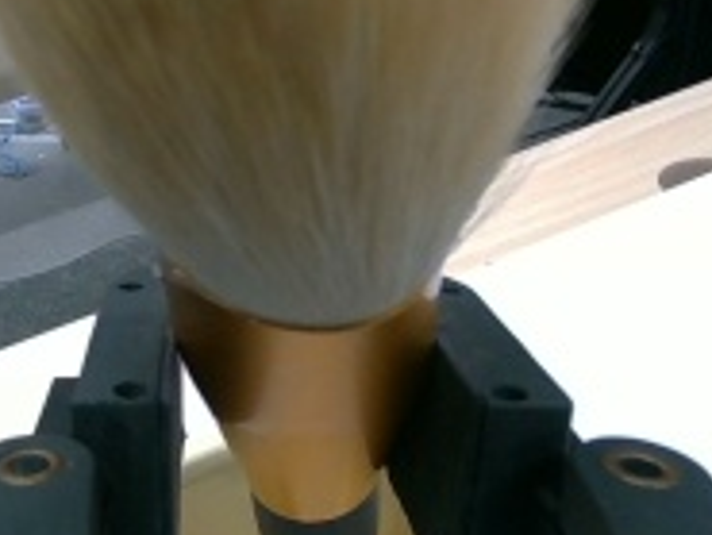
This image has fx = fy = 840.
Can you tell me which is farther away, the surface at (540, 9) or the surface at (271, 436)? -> surface at (271, 436)
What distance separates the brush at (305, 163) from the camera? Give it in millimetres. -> 63
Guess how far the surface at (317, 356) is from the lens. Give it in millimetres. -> 79
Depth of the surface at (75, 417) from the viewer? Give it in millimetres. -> 73
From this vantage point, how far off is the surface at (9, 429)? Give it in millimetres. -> 340
